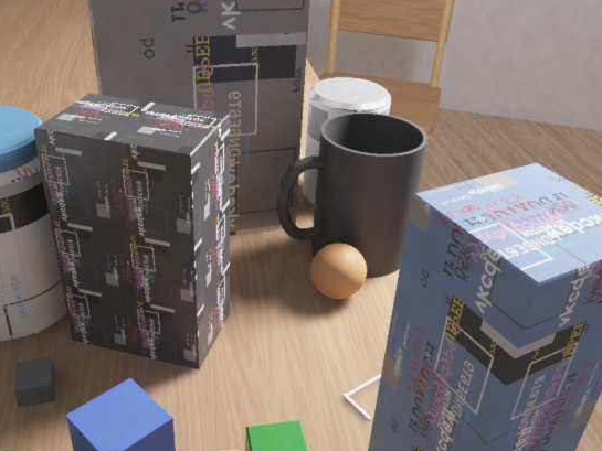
How far do you reckon the point at 414,356 is from the box at 140,224?
~17.8 centimetres
Determine the distance from the block at 34,382 to the point at 389,282.
~27.4 centimetres
Need depth of the point at 146,97 from the camera.
~47.6 centimetres
Is the box at 140,224 nearer to the camera than the point at 109,447, or the other way round?
The point at 109,447
How far back from the lens is the block at 34,382?
~39.0 centimetres
the depth at the point at 389,282?
~52.2 centimetres
Quick check: how far is the point at 354,425 from the point at 474,397?
~15.0 centimetres
